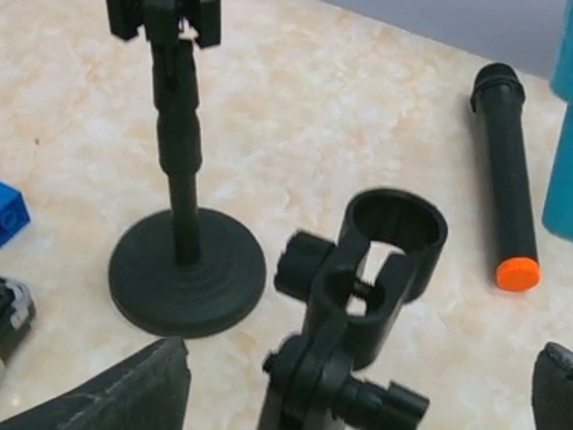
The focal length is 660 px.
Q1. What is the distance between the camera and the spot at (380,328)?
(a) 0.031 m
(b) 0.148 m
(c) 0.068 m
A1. (b)

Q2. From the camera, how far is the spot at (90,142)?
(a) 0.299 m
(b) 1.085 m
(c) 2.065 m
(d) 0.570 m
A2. (d)

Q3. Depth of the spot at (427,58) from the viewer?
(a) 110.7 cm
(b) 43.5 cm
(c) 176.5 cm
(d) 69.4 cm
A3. (d)

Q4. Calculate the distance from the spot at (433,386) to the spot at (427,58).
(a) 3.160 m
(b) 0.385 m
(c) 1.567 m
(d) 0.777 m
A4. (b)

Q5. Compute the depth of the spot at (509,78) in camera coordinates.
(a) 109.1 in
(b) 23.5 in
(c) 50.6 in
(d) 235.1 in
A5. (b)

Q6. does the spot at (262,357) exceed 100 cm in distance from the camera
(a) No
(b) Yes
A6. (a)

